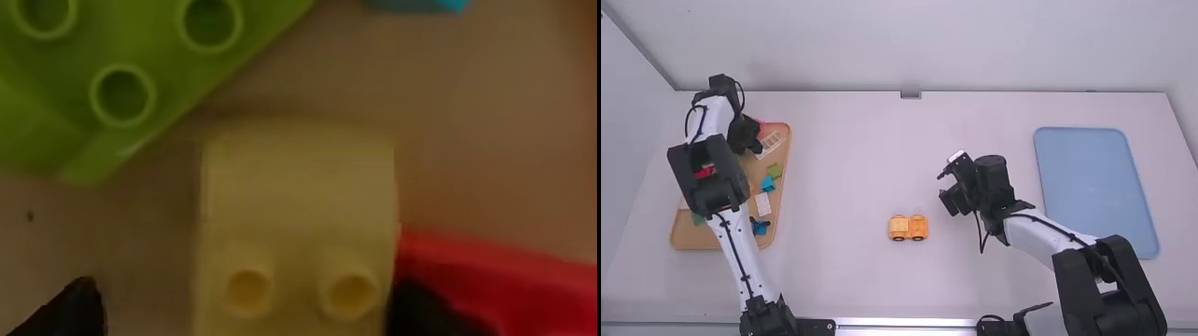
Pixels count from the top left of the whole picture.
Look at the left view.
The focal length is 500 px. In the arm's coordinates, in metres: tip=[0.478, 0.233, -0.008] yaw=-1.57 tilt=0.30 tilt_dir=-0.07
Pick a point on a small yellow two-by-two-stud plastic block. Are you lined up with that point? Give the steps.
Small yellow two-by-two-stud plastic block: pixel (294, 197)
Going straight down, the gripper lands at: (242, 306)
Error right in the picture ≈ 0.008 m
Error up in the picture ≈ 0.025 m
Picture right, in the arm's axes = (cos(yaw), sin(yaw)) = (cos(-1.57), sin(-1.57)) = (0.001, -1.000)
Picture up, in the arm's axes = (-sin(yaw), cos(yaw)) = (1.000, 0.001)
Move = error right * picture right + error up * picture up = 0.008 * (0.001, -1.000) + 0.025 * (1.000, 0.001) = (0.025, -0.008) m
New position = tip + move = (0.478, 0.233) + (0.025, -0.008) = (0.503, 0.225) m
Distance to move = sqrt(0.025^2 + (-0.008)^2) = 0.026 m
Lined up (within 0.02 m)? 0.026 >= 0.02, so no
